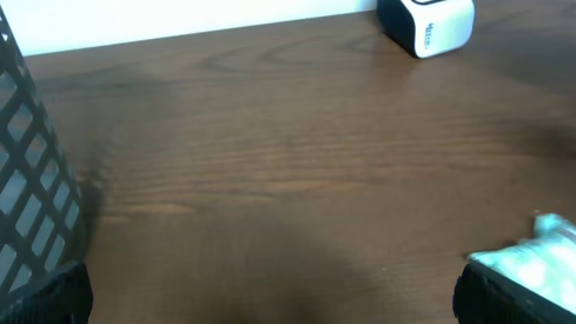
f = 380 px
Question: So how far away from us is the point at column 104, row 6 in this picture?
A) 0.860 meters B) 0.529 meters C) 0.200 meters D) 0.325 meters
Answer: B

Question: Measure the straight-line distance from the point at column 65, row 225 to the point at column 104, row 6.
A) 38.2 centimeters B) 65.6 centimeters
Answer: A

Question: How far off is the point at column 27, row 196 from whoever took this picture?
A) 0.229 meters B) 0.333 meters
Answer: A

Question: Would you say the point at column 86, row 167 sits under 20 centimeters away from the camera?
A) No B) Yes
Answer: A

